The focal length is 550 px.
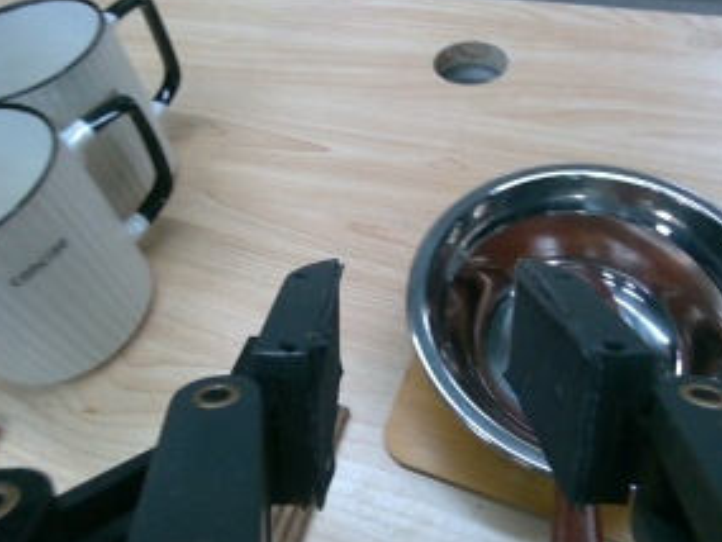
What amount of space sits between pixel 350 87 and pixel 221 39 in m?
0.13

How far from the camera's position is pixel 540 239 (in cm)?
24.1

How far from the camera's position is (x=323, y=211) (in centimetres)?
30.5

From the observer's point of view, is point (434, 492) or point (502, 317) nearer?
point (434, 492)

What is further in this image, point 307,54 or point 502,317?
point 307,54

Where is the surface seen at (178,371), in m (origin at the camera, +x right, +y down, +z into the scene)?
(-0.084, 0.046, 0.258)

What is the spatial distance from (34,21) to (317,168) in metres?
0.16

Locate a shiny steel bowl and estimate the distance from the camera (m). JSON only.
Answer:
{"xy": [657, 257], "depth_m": 0.225}

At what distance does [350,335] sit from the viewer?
0.26 metres

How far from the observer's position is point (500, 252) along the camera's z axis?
24.0 centimetres

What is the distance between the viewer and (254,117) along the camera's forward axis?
0.36 metres

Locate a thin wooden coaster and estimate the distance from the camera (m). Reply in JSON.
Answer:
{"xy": [442, 441], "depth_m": 0.218}

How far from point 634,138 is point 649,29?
0.12 meters

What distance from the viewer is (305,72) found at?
38.4 centimetres

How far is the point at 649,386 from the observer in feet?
0.23

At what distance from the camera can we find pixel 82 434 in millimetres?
245

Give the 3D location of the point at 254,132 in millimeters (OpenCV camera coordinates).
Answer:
(-67, -88, 352)

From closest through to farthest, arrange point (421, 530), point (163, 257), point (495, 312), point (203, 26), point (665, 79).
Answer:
point (421, 530)
point (495, 312)
point (163, 257)
point (665, 79)
point (203, 26)

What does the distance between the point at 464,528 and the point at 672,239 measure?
14.2cm
